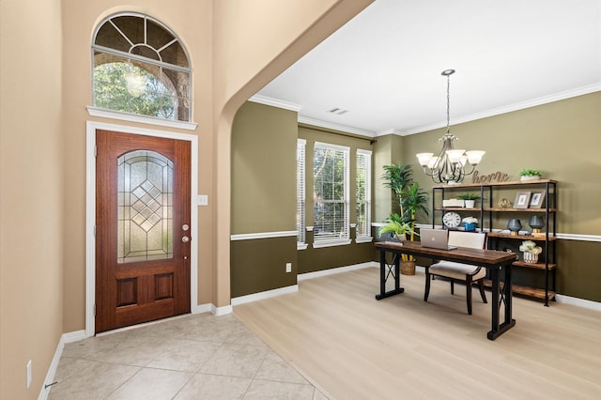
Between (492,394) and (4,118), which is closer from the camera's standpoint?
(4,118)

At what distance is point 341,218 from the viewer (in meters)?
5.71

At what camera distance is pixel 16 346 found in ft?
4.66

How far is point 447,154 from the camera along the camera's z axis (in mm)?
3227

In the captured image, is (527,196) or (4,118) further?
(527,196)

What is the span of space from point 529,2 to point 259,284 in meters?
4.07

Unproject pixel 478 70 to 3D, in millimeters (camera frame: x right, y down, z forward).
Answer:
(2107, -1529, 3334)

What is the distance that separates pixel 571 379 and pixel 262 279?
3.26 meters

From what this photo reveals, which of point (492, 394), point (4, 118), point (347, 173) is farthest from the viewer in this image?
point (347, 173)

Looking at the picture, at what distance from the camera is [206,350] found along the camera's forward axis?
2.61m

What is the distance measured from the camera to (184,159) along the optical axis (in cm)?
334

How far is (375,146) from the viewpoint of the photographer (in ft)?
20.5

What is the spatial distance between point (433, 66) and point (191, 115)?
9.52 feet

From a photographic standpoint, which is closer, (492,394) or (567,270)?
(492,394)

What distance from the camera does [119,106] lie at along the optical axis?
3047mm

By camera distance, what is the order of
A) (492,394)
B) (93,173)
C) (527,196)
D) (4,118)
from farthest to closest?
(527,196), (93,173), (492,394), (4,118)

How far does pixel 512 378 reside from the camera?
2215mm

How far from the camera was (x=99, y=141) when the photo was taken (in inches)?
113

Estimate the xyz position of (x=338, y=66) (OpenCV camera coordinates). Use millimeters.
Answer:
(442, -1555, 3271)

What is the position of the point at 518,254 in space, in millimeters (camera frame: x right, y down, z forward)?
(3398, 855, 4383)

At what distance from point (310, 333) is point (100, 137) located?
2976 millimetres

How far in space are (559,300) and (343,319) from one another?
3.20 metres

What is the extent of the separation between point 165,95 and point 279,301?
3.02 m
